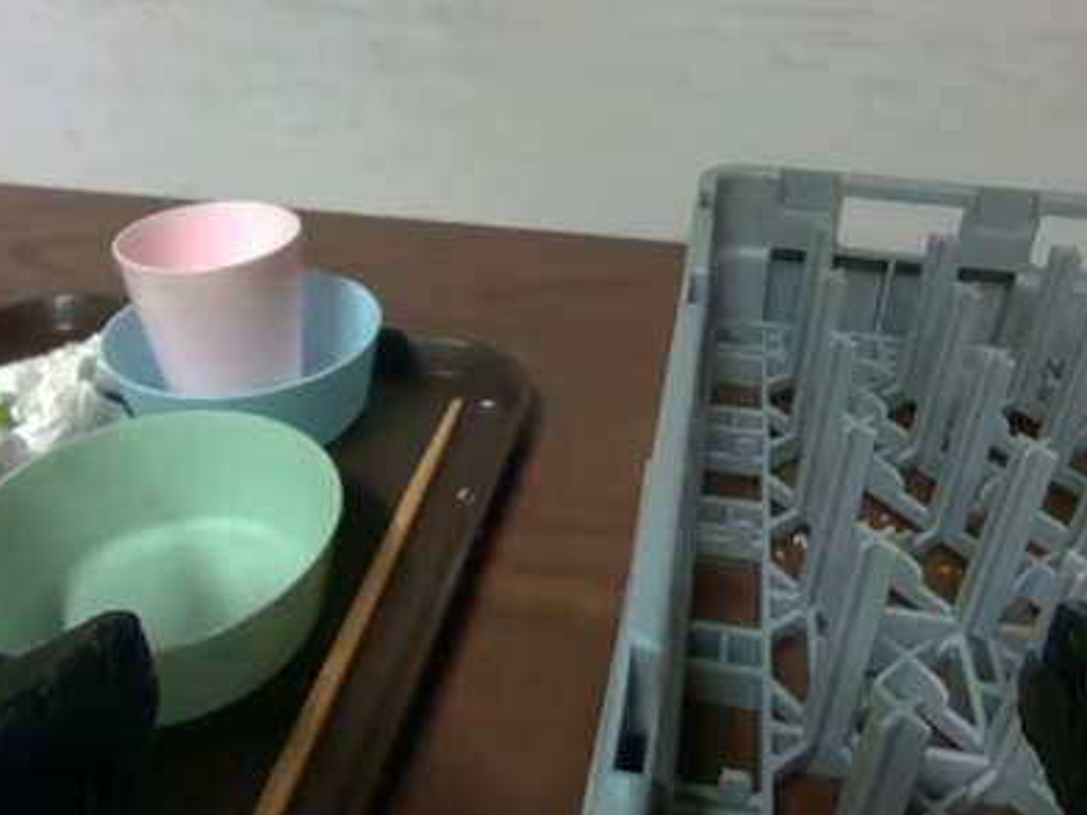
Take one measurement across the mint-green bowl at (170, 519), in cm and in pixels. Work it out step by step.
Physical span ~ 11.6 cm
Opposite edges: (6, 482), (317, 614)
Span in the image = sqrt((317 - 6)**2 + (614 - 482)**2) = 338 px
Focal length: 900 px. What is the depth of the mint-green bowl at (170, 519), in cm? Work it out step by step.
Depth = focal length * physical span / span in the image = 900 * 11.6 / 338 = 30.9 cm
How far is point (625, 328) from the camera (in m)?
0.506
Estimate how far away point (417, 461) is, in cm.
39.2
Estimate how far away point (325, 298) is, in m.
0.432
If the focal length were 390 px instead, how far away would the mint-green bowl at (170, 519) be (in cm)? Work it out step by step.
Depth = focal length * physical span / span in the image = 390 * 11.6 / 338 = 13.4 cm
